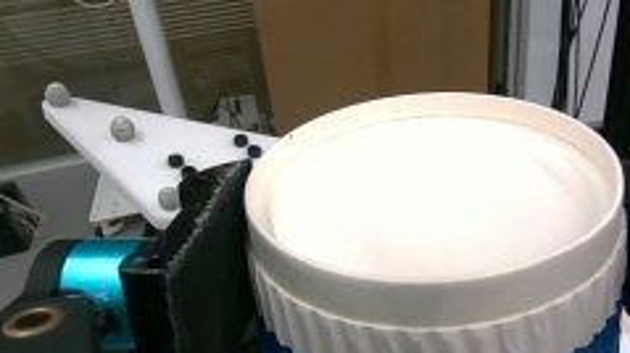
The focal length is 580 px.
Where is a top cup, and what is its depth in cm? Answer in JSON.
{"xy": [438, 312], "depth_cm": 7.3}
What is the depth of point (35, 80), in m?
2.153
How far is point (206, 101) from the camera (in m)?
2.237
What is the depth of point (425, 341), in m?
0.075
